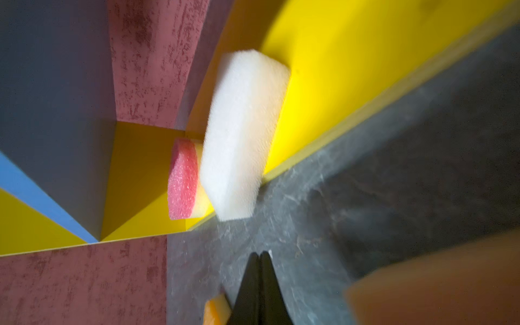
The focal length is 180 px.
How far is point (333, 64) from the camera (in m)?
0.093
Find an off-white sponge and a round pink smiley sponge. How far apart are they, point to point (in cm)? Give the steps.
Off-white sponge: at (253, 78), depth ≈ 11.2 cm
Round pink smiley sponge: at (188, 202), depth ≈ 22.1 cm
Gap across the image ≈ 12.5 cm
Depth gap = 22.1 - 11.2 = 10.9 cm
Straight-line distance = √(gap across the image² + depth gap²) = √(12.5² + 10.9²) = 16.6 cm
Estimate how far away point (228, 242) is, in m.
0.207
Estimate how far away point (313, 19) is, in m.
0.106
